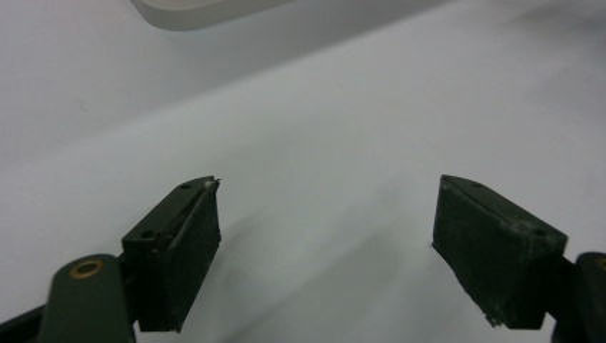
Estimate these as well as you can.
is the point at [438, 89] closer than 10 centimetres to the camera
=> no
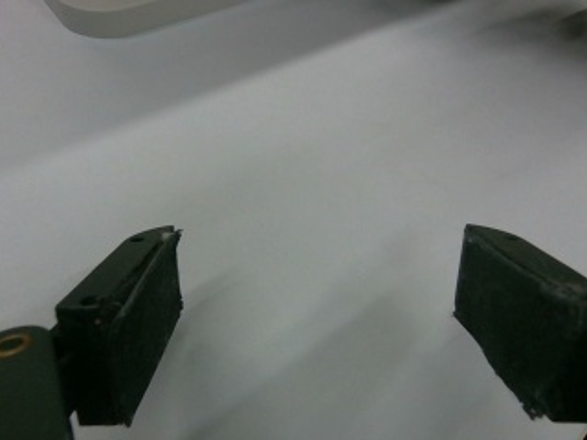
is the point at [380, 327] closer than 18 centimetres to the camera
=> yes
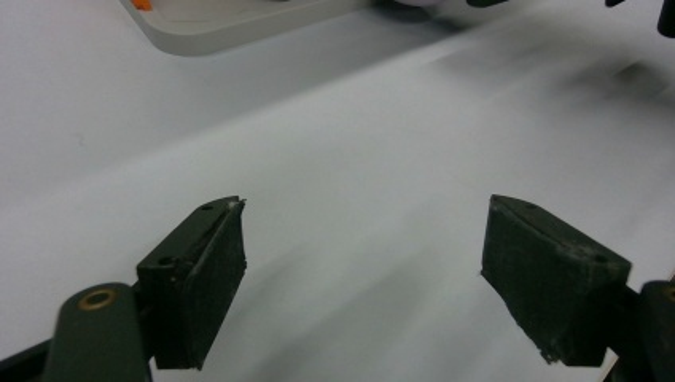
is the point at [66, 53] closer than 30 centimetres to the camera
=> yes
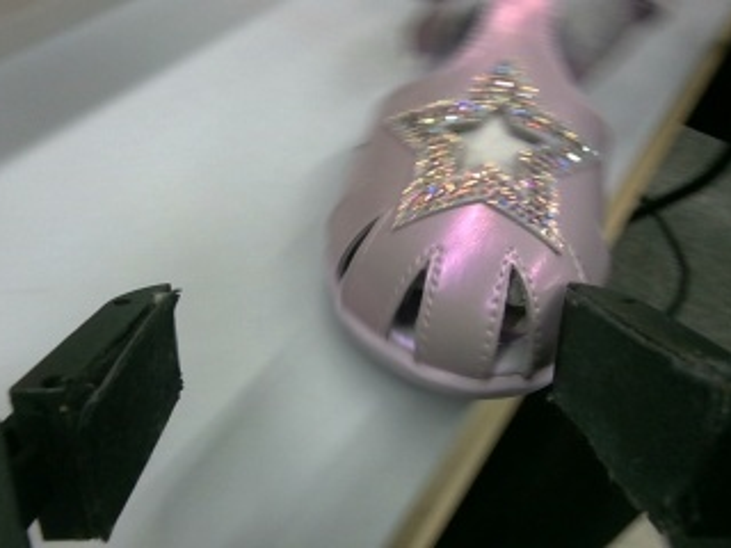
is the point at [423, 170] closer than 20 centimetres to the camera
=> yes
